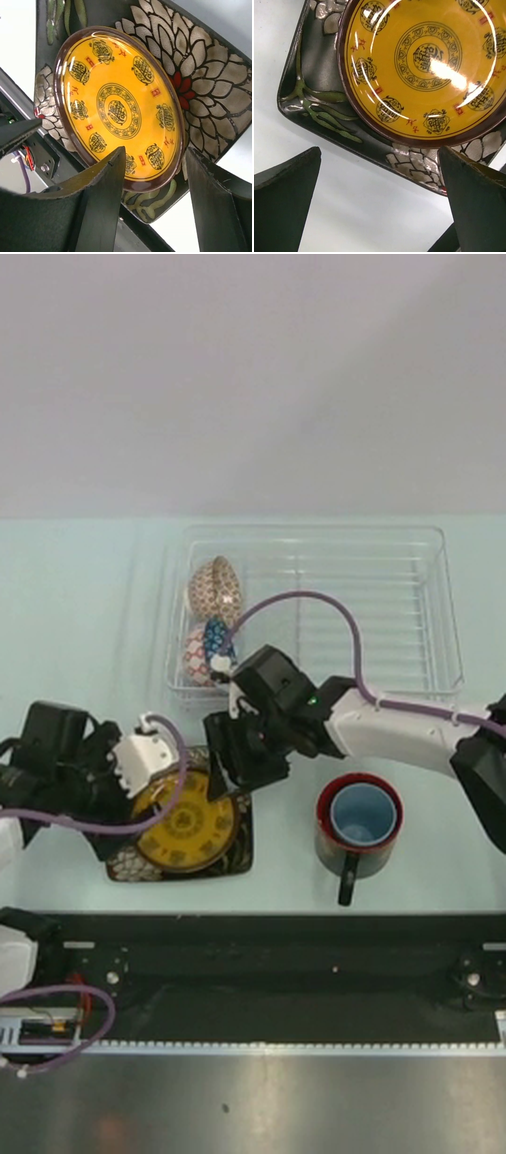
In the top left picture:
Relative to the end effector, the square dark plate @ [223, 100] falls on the right.
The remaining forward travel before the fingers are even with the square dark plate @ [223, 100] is 16mm.
